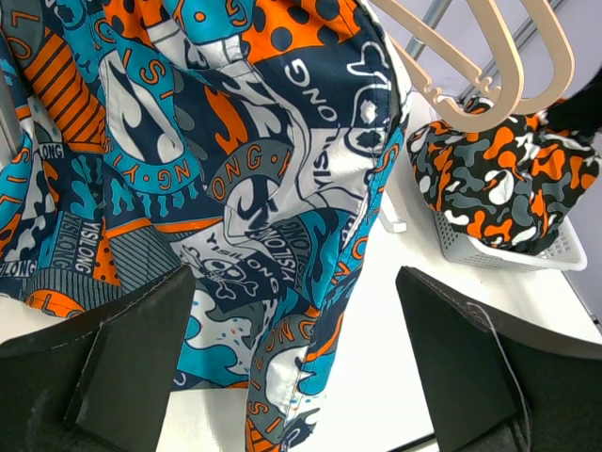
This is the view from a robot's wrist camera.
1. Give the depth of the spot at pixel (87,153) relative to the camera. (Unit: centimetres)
~41.0 centimetres
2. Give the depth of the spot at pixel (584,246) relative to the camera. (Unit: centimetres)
~80.3 centimetres
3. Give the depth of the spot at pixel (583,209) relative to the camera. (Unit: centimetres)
~80.1 centimetres
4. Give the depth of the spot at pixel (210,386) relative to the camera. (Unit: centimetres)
~42.5 centimetres
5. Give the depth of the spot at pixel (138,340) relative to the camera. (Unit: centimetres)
~9.8 centimetres
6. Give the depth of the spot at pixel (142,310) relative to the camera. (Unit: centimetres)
~10.0 centimetres
